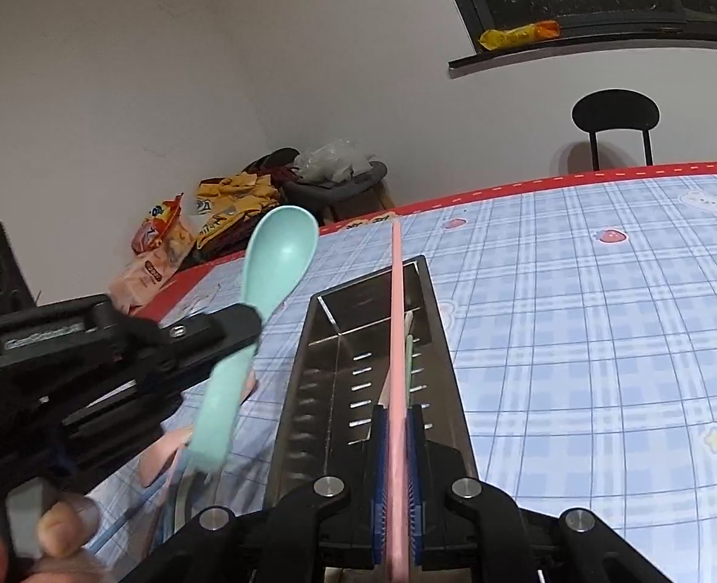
Prompt: Estimate the distance from the camera to the point at (88, 330). Answer in a sentence.
Response: The scene depth at the point at (88, 330) is 9.6 centimetres.

Prompt: How far away from the viewer does the point at (634, 123) sit? Answer in a sentence.
Response: The z-distance from the camera to the point at (634, 123) is 67.3 centimetres.

Prompt: Distance of the point at (296, 111) from the lens? Answer in a sentence.
Response: The point at (296, 111) is at a depth of 125.9 centimetres.

